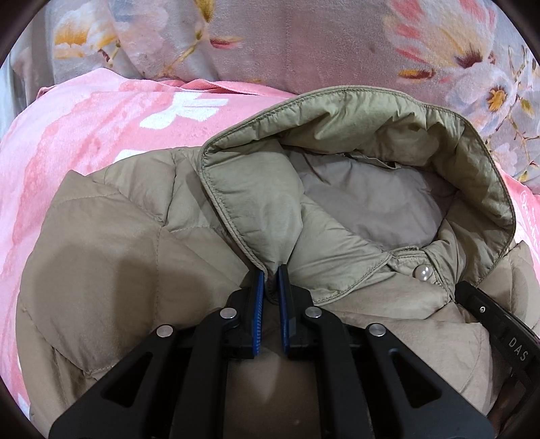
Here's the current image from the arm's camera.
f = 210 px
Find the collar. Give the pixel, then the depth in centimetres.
(338,125), 11 cm
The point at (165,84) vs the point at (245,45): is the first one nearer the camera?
Nope.
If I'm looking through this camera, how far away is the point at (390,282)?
Its depth is about 10 cm.
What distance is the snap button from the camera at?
Estimated at 11 cm.
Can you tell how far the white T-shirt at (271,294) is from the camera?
I'd need a view that shows the white T-shirt, and this one doesn't.
